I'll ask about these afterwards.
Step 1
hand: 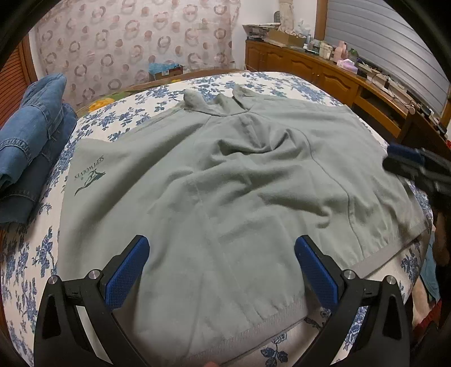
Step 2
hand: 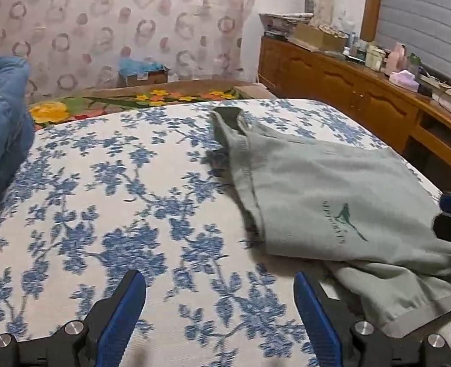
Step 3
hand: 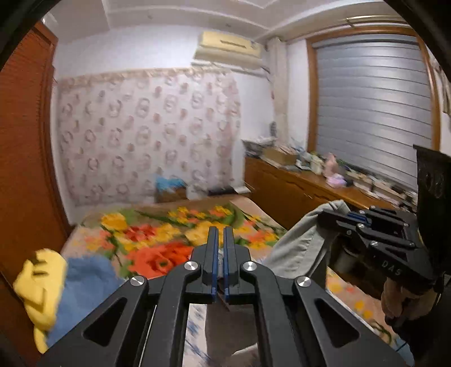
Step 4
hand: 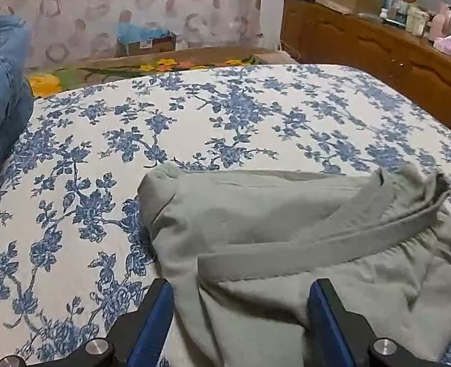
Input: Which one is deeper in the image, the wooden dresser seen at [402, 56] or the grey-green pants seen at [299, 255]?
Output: wooden dresser
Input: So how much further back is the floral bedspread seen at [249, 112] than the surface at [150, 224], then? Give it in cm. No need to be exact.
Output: 15
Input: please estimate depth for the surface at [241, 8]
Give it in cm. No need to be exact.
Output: 188
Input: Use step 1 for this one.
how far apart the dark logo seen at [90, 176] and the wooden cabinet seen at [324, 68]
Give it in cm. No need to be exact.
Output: 149
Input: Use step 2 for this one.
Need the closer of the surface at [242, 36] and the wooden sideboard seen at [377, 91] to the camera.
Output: wooden sideboard seen at [377, 91]
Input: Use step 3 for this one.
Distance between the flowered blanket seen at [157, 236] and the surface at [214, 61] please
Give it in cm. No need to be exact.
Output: 188
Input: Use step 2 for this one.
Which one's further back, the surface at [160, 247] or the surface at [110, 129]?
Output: surface at [110, 129]
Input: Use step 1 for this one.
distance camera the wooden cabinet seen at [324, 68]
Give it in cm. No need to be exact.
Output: 89
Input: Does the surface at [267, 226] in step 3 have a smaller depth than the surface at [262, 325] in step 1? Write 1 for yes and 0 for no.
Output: 0
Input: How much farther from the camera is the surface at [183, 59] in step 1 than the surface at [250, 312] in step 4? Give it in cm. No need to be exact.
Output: 131
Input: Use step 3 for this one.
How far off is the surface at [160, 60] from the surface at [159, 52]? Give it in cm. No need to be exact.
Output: 9
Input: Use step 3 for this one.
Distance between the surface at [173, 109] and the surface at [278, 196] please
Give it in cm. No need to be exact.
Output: 145
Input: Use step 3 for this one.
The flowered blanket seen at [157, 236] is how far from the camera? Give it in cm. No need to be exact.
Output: 96
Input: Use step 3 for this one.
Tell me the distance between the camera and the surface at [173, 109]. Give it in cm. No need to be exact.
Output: 169
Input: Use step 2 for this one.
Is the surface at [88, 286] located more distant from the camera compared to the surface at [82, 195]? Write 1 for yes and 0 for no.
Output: 0
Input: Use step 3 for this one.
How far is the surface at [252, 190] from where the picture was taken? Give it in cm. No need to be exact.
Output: 214
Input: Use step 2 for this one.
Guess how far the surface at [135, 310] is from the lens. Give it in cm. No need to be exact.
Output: 9
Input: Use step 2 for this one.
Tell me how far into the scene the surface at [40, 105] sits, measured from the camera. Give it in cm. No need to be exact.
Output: 103
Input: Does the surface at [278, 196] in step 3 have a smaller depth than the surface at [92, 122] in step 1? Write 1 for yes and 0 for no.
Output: 0
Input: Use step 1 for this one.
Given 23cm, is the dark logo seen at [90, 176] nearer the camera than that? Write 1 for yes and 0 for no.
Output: 1
